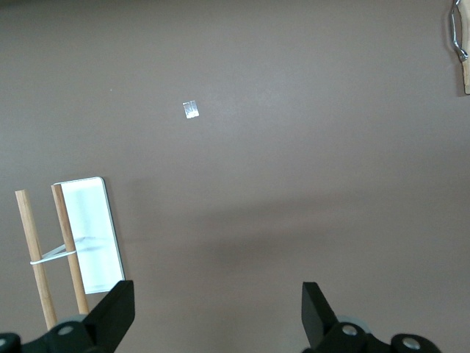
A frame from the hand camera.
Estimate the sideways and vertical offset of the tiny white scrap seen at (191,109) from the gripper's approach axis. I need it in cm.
Go 8.0 centimeters to the left and 16.3 centimeters up.
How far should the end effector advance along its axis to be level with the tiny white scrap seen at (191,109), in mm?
I'd say 406 millimeters.
